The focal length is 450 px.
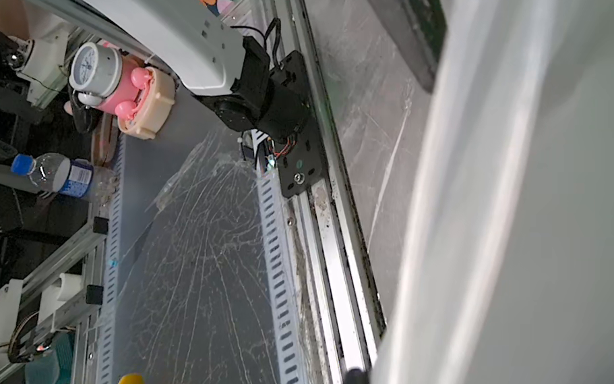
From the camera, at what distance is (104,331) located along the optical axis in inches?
31.67

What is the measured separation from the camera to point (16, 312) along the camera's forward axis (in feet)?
3.543

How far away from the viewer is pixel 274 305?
0.554 meters

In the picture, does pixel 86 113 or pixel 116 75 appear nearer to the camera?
pixel 116 75

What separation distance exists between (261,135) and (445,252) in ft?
1.931

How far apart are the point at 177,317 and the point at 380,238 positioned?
343 mm

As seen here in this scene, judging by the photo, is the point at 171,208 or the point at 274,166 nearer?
the point at 274,166

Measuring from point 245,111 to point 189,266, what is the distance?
0.262 metres

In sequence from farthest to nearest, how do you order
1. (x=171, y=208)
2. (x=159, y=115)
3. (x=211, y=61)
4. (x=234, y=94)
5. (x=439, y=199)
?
(x=159, y=115), (x=171, y=208), (x=234, y=94), (x=211, y=61), (x=439, y=199)

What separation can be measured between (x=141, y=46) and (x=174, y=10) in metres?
0.066

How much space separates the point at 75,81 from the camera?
829mm

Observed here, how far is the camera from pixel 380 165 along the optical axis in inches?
19.66

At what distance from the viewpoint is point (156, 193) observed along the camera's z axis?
31.82 inches

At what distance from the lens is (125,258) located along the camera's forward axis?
82.4cm

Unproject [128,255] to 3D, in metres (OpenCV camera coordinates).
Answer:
(-0.293, 0.093, 0.817)

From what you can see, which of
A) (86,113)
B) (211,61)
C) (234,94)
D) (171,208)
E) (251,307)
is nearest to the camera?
(211,61)

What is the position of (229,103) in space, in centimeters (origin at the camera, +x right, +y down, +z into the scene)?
(-8.4, -9.5, 51.6)

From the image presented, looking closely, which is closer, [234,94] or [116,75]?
[234,94]

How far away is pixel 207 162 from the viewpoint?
0.729 metres

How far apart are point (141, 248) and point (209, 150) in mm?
195

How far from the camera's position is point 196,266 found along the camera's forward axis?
67.9cm

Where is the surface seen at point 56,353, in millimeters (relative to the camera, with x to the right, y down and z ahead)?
(-449, 267, 926)

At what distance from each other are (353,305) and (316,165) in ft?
0.526
